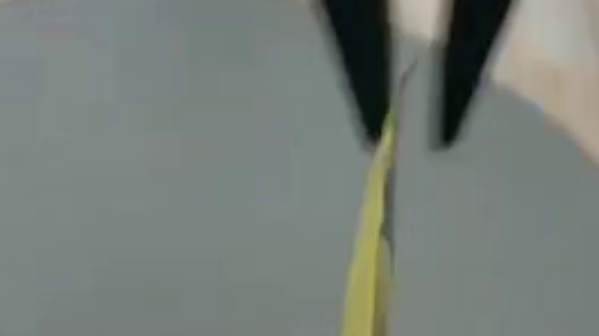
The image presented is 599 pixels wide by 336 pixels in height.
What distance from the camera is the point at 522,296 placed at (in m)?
0.277

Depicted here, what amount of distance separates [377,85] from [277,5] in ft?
0.760

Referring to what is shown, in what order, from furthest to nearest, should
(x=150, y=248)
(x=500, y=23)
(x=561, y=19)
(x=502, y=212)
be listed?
1. (x=561, y=19)
2. (x=502, y=212)
3. (x=150, y=248)
4. (x=500, y=23)

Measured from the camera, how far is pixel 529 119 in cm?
34.4

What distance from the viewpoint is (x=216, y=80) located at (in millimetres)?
305

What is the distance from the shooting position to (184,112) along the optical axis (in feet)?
0.952

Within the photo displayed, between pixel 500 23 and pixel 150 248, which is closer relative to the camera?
pixel 500 23

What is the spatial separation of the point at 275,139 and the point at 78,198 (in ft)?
0.266

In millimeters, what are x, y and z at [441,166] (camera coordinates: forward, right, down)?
(308, 59, 0)

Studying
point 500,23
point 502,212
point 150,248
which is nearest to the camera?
point 500,23

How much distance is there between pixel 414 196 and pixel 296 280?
0.067 meters

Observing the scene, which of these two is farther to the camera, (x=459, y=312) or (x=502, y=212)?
(x=502, y=212)

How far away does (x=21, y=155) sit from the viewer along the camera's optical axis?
0.847 feet

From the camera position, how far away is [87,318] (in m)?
0.227

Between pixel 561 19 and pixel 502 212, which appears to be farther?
pixel 561 19

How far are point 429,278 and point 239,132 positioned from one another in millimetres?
92

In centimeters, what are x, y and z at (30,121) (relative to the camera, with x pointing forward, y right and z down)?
(26.8, -9.7, -1.6)

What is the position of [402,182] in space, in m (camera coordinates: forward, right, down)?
(0.297, 0.041, 0.006)

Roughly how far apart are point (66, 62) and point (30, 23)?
0.079ft

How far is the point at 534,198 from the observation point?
0.312m

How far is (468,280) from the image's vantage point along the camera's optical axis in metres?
0.275

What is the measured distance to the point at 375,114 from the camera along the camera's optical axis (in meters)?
0.125
